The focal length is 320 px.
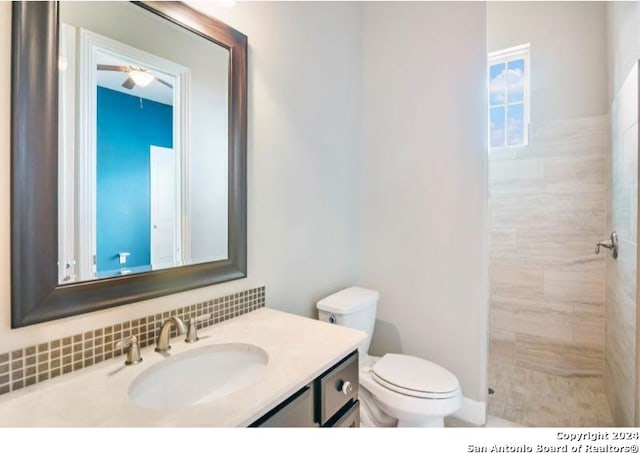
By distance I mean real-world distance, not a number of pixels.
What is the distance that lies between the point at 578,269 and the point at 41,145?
10.2ft

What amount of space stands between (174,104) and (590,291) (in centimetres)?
293

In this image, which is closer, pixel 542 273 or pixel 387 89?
pixel 387 89

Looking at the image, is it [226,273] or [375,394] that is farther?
[375,394]

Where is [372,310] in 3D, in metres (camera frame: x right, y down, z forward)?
(0.30, 0.48, 1.83)

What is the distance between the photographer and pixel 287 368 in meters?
0.89

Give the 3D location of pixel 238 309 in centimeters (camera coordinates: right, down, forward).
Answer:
(-34, 34, 133)

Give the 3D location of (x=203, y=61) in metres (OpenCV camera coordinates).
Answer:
(-0.44, -0.62, 1.22)

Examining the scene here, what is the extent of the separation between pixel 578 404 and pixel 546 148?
5.90 feet

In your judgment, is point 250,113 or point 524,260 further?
point 524,260

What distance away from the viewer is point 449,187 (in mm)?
1887

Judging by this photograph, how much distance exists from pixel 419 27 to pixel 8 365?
2368 millimetres

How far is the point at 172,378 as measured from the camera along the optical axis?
97 centimetres

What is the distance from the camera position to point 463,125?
1840mm

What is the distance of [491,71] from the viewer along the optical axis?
2830mm

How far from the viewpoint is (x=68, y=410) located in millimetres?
699

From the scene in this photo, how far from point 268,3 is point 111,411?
1.62 m

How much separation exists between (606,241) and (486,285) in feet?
3.38

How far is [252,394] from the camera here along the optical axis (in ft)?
2.49

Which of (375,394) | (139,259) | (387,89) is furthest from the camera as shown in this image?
(387,89)

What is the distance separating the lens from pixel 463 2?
5.97 feet

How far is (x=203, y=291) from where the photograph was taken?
1.21 metres

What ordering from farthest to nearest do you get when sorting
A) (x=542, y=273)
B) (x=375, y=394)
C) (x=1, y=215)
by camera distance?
1. (x=542, y=273)
2. (x=375, y=394)
3. (x=1, y=215)
